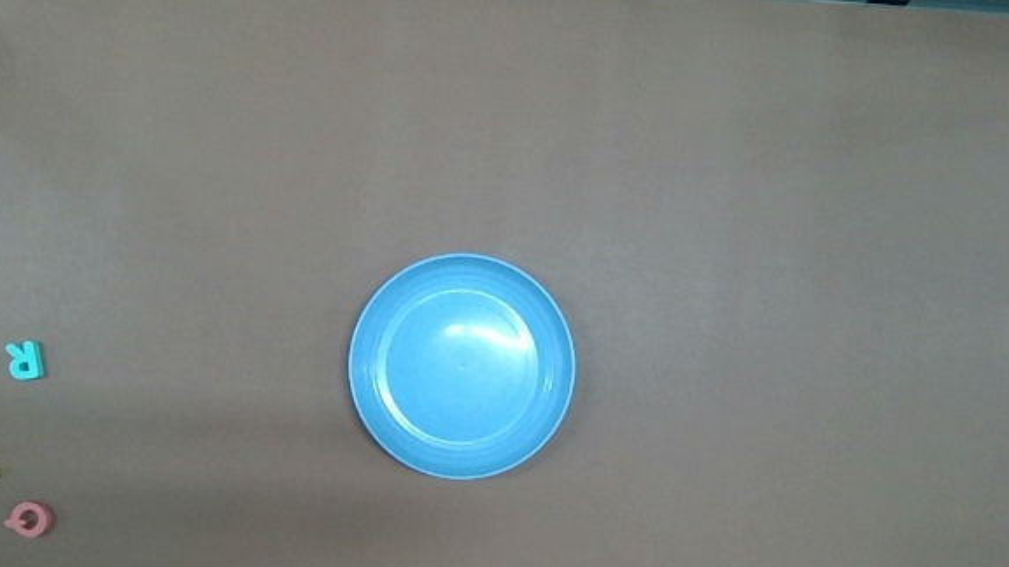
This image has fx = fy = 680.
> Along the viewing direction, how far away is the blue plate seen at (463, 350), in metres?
0.610 metres.
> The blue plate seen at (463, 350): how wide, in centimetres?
19.8 centimetres.
